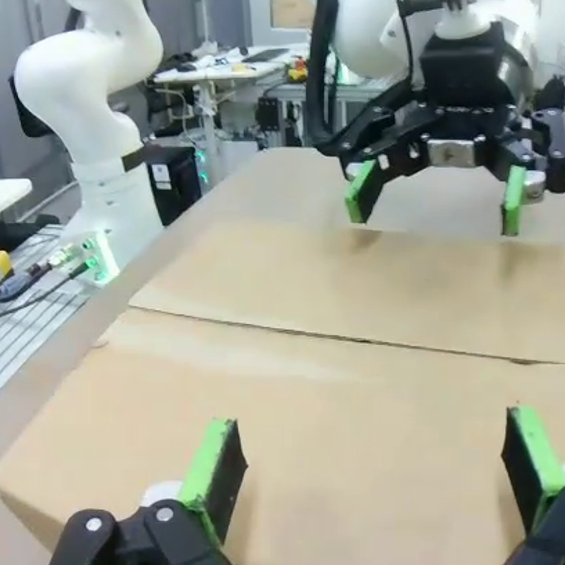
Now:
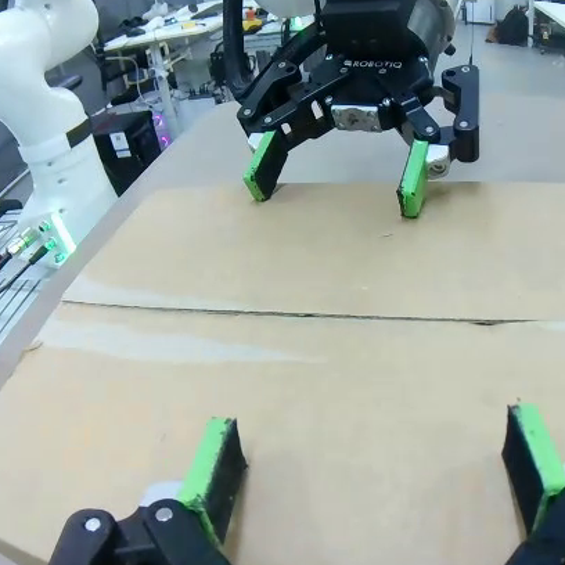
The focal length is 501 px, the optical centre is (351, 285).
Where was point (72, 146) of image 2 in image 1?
[126, 170]
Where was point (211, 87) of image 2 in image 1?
[254, 131]
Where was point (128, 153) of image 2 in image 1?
[168, 185]
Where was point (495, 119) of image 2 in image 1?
hidden
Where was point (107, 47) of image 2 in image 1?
[157, 79]
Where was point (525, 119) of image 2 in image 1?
hidden
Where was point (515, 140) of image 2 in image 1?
[550, 207]
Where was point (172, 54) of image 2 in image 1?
[218, 94]
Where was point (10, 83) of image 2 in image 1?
[73, 101]
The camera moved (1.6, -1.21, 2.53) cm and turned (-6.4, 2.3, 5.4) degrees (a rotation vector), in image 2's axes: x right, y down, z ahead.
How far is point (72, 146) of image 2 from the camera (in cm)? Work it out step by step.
Same point in image 1: (126, 170)
Lens distortion: too large to triangulate
Depth by eye ≈ 59.9 cm
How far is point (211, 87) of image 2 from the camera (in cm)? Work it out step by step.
Same point in image 1: (254, 131)
Lens distortion: too large to triangulate
Depth by eye ≈ 214.4 cm
